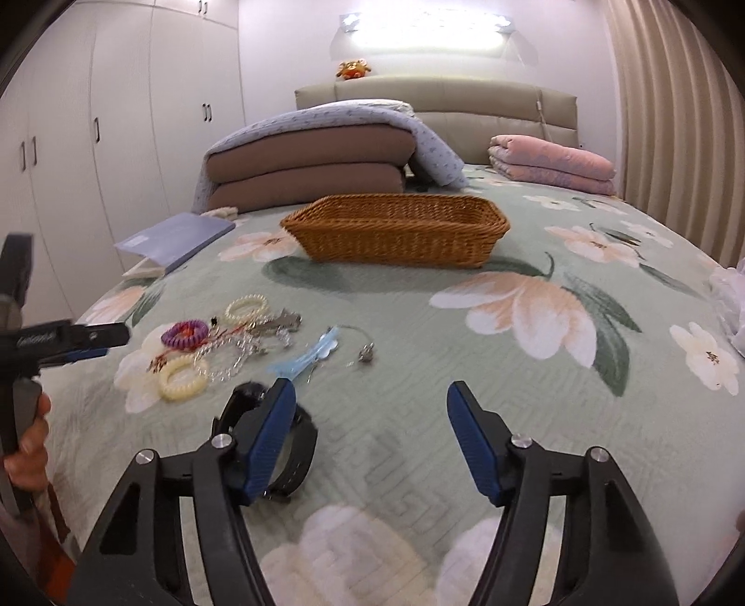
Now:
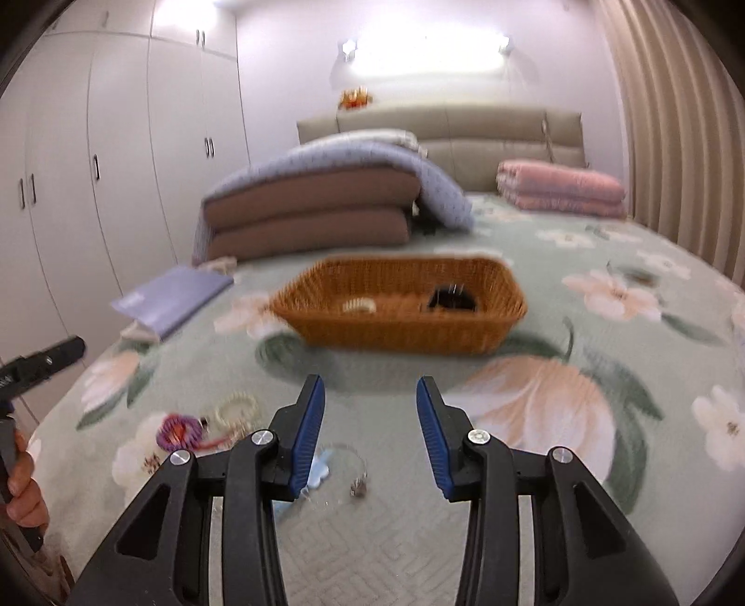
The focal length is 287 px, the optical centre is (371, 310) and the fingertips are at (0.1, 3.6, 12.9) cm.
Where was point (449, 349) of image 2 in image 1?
[442, 261]
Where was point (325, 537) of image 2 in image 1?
[335, 400]
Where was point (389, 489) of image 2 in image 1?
[395, 357]
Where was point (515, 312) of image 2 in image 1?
[499, 225]
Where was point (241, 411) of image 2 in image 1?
[252, 308]
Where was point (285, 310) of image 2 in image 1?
[295, 223]
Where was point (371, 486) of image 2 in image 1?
[377, 355]
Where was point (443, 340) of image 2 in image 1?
[437, 251]
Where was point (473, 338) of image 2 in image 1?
[463, 249]
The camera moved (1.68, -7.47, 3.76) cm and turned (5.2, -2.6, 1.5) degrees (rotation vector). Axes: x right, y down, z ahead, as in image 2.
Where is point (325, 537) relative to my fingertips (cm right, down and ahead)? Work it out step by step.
Same point in image 1: (335, 400)
Lens distortion: too large to triangulate
Depth ≈ 14.7 cm
Right of the camera ≈ -3.1 cm
Down from the camera ≈ 15.4 cm
From the fingertips = (right, down, depth) - fingertips = (-3.1, 15.4, 14.7) - (0.1, 3.6, 12.9) = (-3.2, 11.8, 1.8) cm
Between the fingers? no
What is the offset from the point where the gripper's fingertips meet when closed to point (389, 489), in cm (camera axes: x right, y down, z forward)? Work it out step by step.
Same point in image 1: (395, 357)
Lens distortion: too large to triangulate
Depth ≈ 17.9 cm
Right of the camera ≈ 1.3 cm
Down from the camera ≈ 13.0 cm
From the fingertips = (right, down, depth) - fingertips = (1.3, 13.0, 17.9) - (0.1, 3.6, 12.9) = (1.2, 9.4, 5.0) cm
Between the fingers? no
